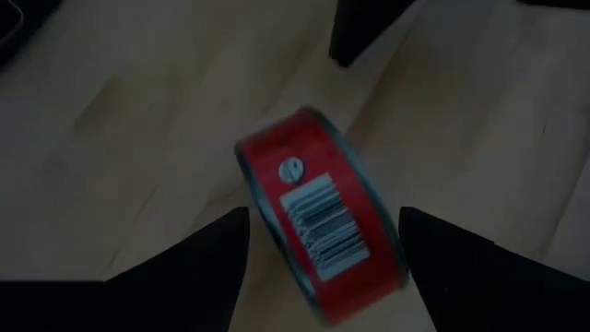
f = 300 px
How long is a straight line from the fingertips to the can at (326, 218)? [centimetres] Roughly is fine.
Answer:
1 centimeter
